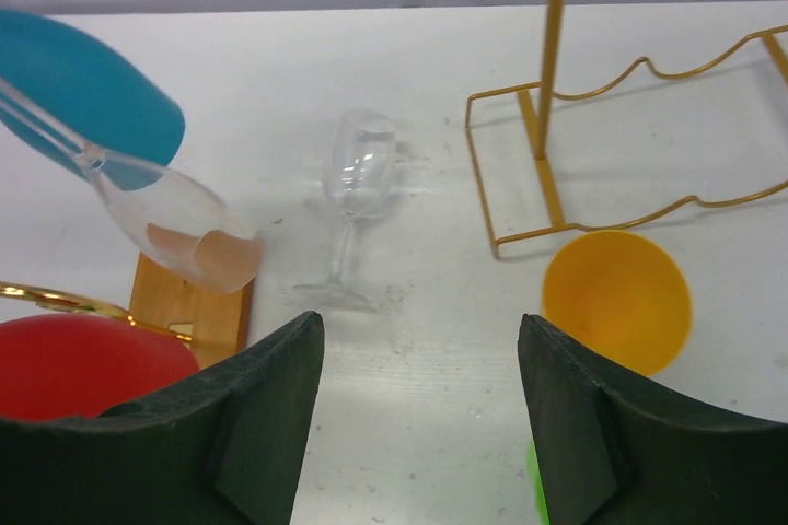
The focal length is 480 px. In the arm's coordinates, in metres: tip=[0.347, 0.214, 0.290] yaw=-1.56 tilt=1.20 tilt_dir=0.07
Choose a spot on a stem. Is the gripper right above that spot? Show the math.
Stem: pixel (340, 243)
Spot straight below the gripper: (473, 385)
Gap right in the picture ≈ -0.130 m
Gap up in the picture ≈ 0.139 m
Picture right, in the arm's axes = (cos(yaw), sin(yaw)) = (cos(-1.56), sin(-1.56)) = (0.011, -1.000)
Picture up, in the arm's axes = (-sin(yaw), cos(yaw)) = (1.000, 0.011)
Move = gap right × picture right + gap up × picture up = -0.130 × (0.011, -1.000) + 0.139 × (1.000, 0.011) = (0.138, 0.132) m
Target = tip + move = (0.347, 0.214) + (0.138, 0.132) = (0.485, 0.346) m
Distance to move = √(0.138² + 0.132²) = 0.191 m
Lined up (within 0.02 m)? 0.191 ≥ 0.02, so no
